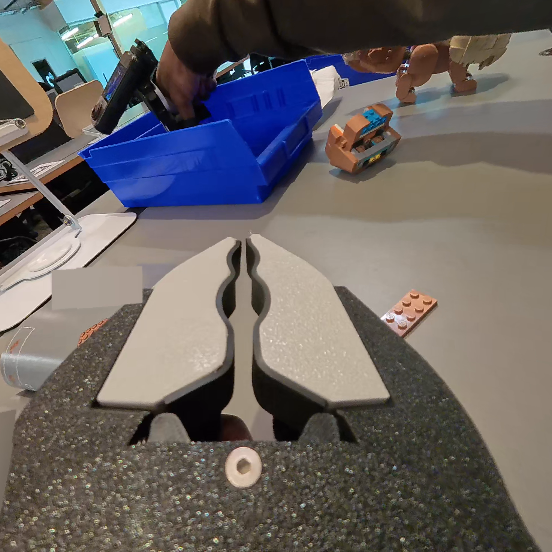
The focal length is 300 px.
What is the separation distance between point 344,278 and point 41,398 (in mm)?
201

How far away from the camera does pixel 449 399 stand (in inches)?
2.73

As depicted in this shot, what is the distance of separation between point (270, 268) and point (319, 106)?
401mm

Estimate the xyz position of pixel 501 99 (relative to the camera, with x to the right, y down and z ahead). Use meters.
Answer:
(0.265, -0.212, 0.377)

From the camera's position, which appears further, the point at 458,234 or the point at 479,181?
the point at 479,181

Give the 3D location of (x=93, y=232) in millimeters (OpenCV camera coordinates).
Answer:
(-276, -66, 426)

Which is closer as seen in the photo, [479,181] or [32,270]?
[479,181]

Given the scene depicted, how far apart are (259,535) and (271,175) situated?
0.325 meters

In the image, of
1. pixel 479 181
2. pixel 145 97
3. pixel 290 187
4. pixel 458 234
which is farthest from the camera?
pixel 145 97

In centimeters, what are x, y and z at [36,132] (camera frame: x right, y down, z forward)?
(-34.6, -20.8, 39.3)

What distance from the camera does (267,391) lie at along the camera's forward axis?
0.242 ft

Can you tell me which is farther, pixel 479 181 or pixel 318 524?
pixel 479 181

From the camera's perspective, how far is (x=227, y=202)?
1.228 ft

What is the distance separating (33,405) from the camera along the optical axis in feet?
0.197

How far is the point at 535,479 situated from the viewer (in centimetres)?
13.0

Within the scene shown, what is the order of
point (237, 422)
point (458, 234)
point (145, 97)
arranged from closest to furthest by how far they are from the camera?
point (237, 422)
point (458, 234)
point (145, 97)

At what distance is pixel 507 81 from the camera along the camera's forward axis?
41.0 cm

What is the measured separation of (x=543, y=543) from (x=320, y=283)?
119 millimetres

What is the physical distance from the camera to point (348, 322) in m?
0.086

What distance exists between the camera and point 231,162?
1.034ft

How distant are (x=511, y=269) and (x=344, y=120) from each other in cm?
37.5

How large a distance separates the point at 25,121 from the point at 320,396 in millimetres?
538

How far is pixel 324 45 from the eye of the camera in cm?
32.3
